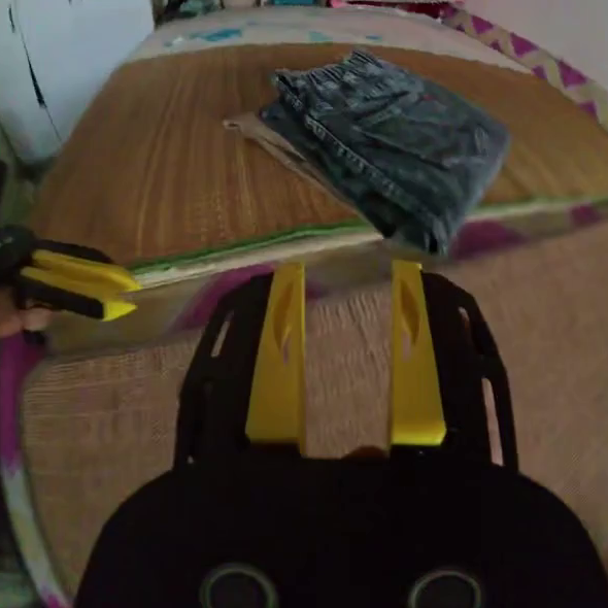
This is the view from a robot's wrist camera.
The surface at (x=321, y=172) and the surface at (x=466, y=14) are 89 inches apart.
From where the picture was taken, the surface at (x=535, y=41) is about 34 inches away.
The surface at (x=466, y=14) sits 47 inches from the camera.
The camera is separated from the surface at (x=574, y=475) by 9 inches.
In camera coordinates, the surface at (x=138, y=182) has a depth of 17 inches.
Measured point to point, the surface at (x=131, y=337) and the surface at (x=136, y=175) are 12 inches apart.
